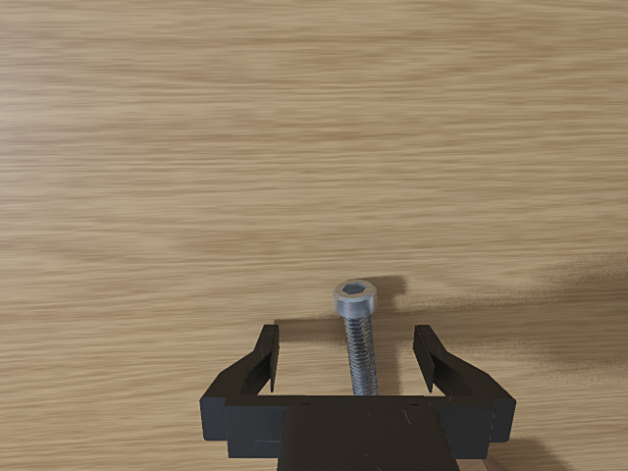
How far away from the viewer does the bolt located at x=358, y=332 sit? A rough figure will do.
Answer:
The camera is 18 cm from the bolt located at x=358, y=332.
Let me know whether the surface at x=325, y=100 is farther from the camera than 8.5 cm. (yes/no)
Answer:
Yes
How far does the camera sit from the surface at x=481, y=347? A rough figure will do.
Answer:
I'd estimate 20 cm.
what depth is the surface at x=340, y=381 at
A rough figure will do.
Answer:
It's roughly 20 cm from the lens.
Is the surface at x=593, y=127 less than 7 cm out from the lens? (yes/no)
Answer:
No
